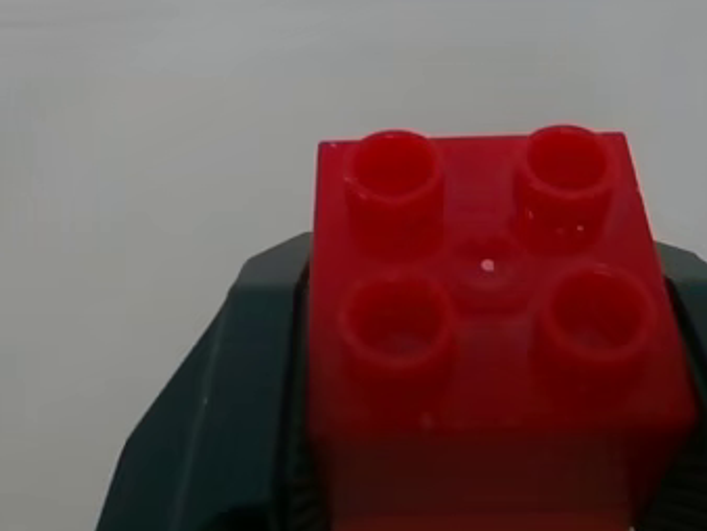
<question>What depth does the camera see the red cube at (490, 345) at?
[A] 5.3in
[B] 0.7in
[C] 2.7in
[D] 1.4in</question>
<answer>C</answer>
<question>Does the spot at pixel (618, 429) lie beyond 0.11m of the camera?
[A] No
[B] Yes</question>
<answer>A</answer>
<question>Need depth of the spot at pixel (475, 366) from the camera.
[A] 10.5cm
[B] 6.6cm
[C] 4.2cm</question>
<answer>B</answer>
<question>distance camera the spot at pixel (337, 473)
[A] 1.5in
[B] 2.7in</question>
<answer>B</answer>
